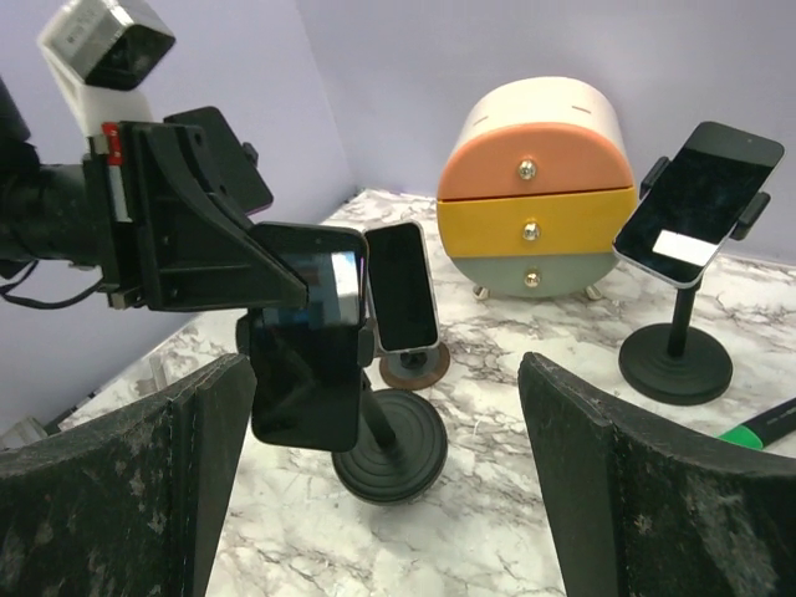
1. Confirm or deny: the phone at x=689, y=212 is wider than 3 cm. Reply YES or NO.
YES
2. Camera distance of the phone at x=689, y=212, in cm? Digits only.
39.1
